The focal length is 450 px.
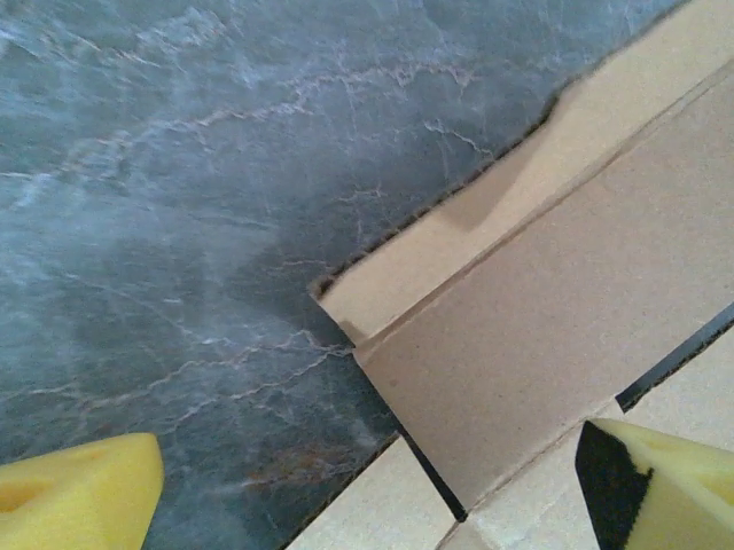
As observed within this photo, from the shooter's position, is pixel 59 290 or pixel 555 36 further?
pixel 555 36

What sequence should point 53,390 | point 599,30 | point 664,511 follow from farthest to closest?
point 599,30 > point 53,390 > point 664,511

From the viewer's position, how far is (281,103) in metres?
0.12

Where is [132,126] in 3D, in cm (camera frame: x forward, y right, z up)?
(10.7, -5.5, 3.6)

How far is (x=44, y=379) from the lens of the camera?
0.10 meters

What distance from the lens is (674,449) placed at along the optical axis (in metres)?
0.07

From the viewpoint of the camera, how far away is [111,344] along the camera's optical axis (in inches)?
4.09

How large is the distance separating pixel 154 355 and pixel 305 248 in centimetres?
4.7

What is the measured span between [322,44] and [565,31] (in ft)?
0.34

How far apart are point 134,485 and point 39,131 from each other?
0.08 m

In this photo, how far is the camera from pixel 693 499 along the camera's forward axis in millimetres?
63

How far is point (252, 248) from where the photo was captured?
11.8 centimetres

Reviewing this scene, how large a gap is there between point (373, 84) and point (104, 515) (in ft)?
0.41

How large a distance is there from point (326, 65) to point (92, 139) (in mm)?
65

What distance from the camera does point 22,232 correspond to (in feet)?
0.32

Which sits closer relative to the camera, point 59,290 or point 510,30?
point 59,290

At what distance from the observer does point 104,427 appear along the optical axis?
10.3 cm

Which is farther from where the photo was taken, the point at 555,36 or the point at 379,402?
the point at 555,36

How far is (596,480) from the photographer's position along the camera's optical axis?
85mm

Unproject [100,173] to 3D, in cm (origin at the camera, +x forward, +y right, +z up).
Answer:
(10.4, -6.0, 2.4)

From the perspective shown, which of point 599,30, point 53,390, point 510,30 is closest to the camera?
point 53,390

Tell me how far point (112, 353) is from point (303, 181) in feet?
0.21

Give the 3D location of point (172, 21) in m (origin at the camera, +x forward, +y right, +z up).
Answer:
(0.111, -0.047, 0.063)
